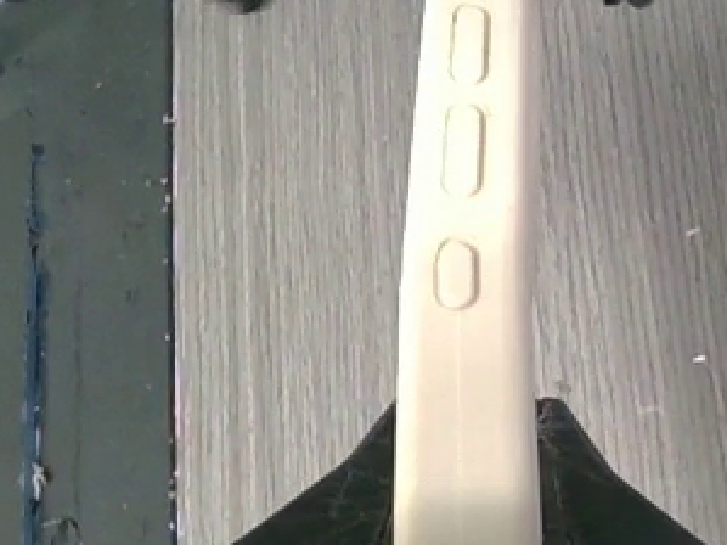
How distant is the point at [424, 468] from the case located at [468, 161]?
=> around 31 millimeters
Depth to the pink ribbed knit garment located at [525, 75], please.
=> pink ribbed knit garment not found
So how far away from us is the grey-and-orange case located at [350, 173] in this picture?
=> grey-and-orange case not visible
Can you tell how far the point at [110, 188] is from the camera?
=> around 354 millimeters
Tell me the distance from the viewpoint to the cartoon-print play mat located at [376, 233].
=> not in frame
